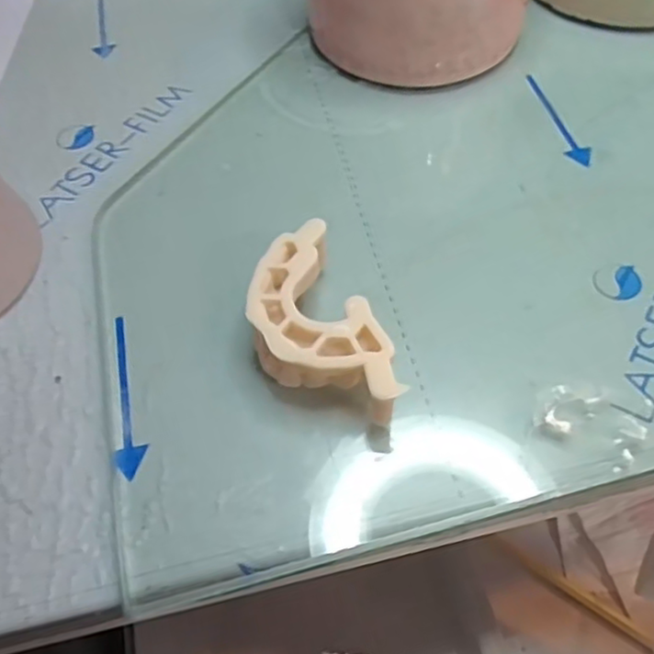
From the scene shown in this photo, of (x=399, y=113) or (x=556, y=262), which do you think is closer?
(x=556, y=262)

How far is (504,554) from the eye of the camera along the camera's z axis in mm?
310

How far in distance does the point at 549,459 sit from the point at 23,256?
0.526 ft

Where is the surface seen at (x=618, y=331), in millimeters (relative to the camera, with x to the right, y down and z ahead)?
(78, 1, 174)

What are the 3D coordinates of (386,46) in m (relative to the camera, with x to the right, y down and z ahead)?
(0.020, -0.094, 0.218)

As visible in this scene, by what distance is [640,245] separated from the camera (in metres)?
0.189

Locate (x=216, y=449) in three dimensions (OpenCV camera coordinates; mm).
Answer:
(-27, 30, 161)

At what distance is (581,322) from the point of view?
0.175 metres

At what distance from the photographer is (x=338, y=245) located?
19.7 cm

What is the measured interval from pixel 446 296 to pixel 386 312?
0.018 m

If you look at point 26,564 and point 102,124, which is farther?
point 102,124

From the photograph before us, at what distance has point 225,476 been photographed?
157 millimetres

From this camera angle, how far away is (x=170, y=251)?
0.197m

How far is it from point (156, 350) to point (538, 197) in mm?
122

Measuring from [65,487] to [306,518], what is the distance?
2.38 inches

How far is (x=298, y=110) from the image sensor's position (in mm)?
230

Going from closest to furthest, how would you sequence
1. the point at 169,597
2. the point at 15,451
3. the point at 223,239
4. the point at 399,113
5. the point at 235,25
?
1. the point at 169,597
2. the point at 15,451
3. the point at 223,239
4. the point at 399,113
5. the point at 235,25

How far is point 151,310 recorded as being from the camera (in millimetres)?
186

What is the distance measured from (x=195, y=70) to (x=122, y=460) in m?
0.160

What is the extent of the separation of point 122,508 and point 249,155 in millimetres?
121

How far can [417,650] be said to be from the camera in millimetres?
290

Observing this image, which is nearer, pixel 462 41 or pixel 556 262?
pixel 556 262

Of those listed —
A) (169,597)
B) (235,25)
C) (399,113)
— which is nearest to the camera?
(169,597)
